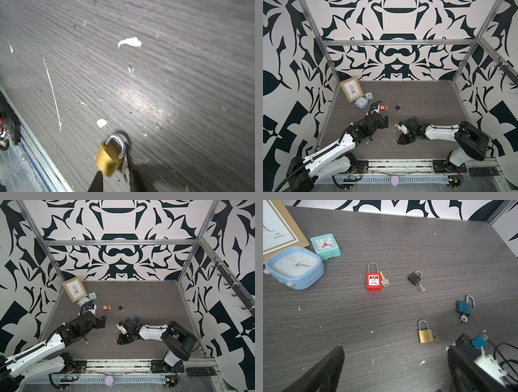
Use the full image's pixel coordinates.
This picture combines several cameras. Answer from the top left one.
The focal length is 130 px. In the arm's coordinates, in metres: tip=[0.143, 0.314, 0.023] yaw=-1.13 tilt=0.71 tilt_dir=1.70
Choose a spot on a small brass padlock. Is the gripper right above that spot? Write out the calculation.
Small brass padlock: at (108, 158)
Where the gripper would land: (123, 169)
Offset right in the image: about -0.006 m
Offset up in the image: about 0.014 m
Image right, in the arm's axes = (cos(yaw), sin(yaw)) = (cos(-1.13), sin(-1.13)) = (0.427, -0.904)
Image up, in the arm's axes = (-sin(yaw), cos(yaw)) = (0.904, 0.427)
Move = offset right * image right + offset up * image up = -0.006 * (0.427, -0.904) + 0.014 * (0.904, 0.427) = (0.010, 0.011) m
Target = tip + move = (0.143, 0.314) + (0.010, 0.011) = (0.153, 0.325) m
Distance to move = sqrt(0.010^2 + 0.011^2) = 0.015 m
Lined up (within 0.02 m)? 0.015 < 0.02, so yes
